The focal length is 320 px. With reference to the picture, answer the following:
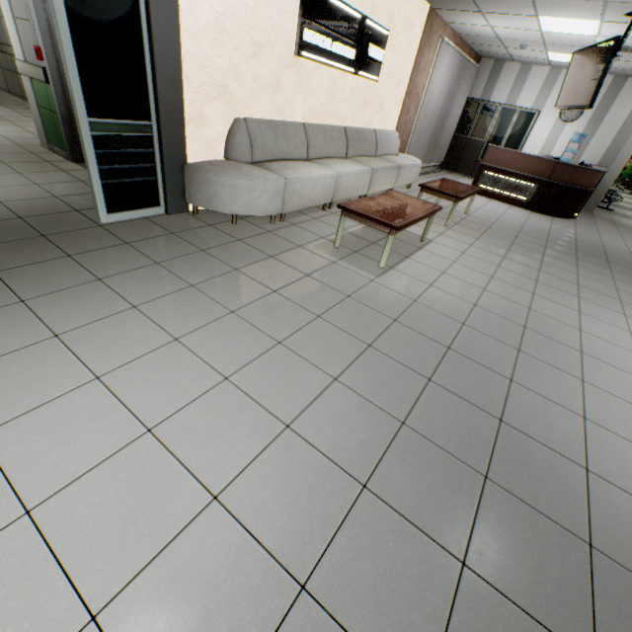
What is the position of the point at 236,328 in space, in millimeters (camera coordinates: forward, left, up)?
(2369, 596, -93)

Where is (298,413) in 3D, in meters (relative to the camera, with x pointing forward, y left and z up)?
(1.85, 0.10, -0.57)

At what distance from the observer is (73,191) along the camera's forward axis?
3945 mm

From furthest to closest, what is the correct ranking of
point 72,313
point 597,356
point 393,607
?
point 597,356 > point 72,313 > point 393,607

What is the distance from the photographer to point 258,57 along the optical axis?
388 centimetres

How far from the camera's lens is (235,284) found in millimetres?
2854

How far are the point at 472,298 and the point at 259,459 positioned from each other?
2901 millimetres

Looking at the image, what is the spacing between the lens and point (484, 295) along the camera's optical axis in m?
3.59

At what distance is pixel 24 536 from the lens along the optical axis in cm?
119

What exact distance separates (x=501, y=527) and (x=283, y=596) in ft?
3.51

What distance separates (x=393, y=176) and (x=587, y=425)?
5661mm

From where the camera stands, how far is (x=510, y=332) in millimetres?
3031

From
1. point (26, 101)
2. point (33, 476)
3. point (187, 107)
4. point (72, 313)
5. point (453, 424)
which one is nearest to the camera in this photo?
point (33, 476)

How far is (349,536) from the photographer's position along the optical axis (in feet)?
4.51

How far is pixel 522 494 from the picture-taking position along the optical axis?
66.3 inches

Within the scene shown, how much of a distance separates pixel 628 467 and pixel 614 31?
7.70m

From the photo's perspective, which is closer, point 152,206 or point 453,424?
point 453,424

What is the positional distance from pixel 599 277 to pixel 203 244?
571 cm

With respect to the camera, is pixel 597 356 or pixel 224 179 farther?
pixel 224 179

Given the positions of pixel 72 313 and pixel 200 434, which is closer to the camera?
pixel 200 434

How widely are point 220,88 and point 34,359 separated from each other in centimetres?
348

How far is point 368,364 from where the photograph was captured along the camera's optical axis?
2299 millimetres

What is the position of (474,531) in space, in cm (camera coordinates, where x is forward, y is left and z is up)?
(149, -74, -101)
